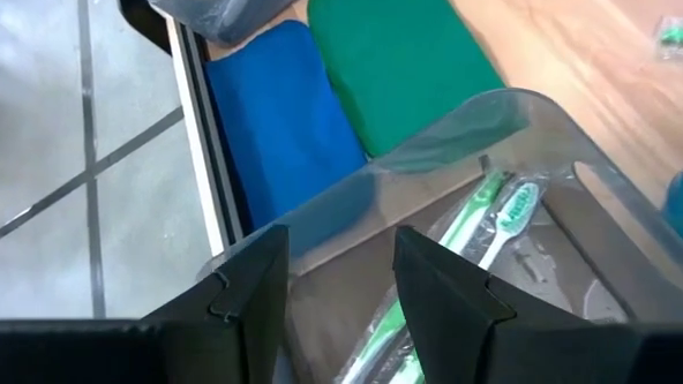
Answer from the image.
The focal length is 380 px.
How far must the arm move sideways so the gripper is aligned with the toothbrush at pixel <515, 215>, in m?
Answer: Approximately 0.097 metres right.
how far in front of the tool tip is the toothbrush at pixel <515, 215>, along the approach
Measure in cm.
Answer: 8.7 centimetres ahead.
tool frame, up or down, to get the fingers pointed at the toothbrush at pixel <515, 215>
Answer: Go down.
